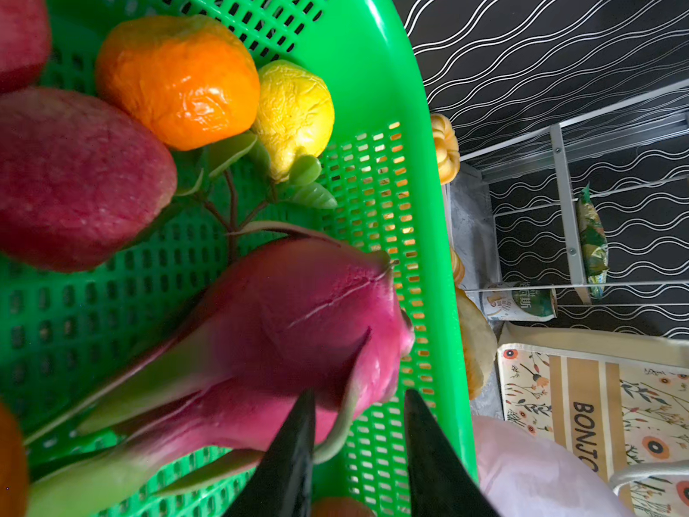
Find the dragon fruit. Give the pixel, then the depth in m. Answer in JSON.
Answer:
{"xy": [296, 313], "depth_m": 0.103}

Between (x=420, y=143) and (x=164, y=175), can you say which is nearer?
(x=164, y=175)

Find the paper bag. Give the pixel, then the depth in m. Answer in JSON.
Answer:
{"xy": [627, 403], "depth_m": 0.448}

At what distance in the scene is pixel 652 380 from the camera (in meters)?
0.430

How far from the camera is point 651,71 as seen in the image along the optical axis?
34.9 centimetres

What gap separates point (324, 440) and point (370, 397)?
2.0 centimetres

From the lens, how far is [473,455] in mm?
180

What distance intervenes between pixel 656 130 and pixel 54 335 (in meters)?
0.856

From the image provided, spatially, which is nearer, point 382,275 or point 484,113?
point 382,275

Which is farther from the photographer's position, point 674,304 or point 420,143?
point 674,304

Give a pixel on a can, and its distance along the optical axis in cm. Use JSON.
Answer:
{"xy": [519, 302], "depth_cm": 48.1}

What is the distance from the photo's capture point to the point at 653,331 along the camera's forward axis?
0.549 m

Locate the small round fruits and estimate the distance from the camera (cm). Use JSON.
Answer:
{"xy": [180, 81], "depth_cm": 11.0}

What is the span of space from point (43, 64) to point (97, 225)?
4.8cm

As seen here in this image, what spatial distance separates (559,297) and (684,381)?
0.849 feet

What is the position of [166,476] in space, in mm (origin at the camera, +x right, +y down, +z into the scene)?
(-79, 91, 140)

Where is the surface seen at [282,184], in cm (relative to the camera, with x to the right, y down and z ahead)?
(-3.8, -4.4, 17.9)

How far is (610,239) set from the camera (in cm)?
58.3

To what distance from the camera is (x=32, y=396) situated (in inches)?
4.46

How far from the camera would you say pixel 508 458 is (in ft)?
0.949

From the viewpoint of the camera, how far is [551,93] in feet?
1.228
